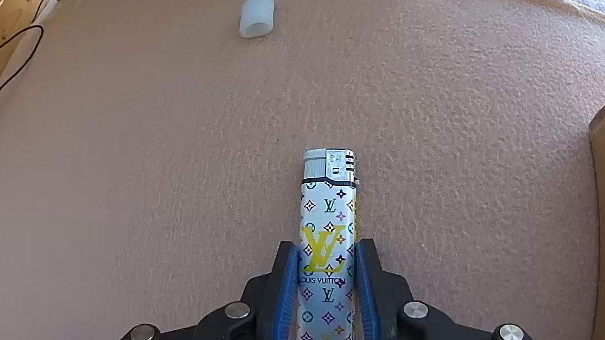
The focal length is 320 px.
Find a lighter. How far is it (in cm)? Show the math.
Location: (328, 249)
Opposite edges: (299, 247), (353, 248)
Span in pixels = √((353 − 299)² + (248 − 247)²) = 54 px
Physical span ≈ 2.1 cm
Depth = focal length × physical span / span in pixels = 320 × 2.1 / 54 = 12.4 cm
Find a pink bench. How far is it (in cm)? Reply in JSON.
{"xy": [145, 147], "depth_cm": 16.9}
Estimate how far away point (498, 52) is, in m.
0.148
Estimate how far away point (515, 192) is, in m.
0.123
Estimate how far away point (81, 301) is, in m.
0.143
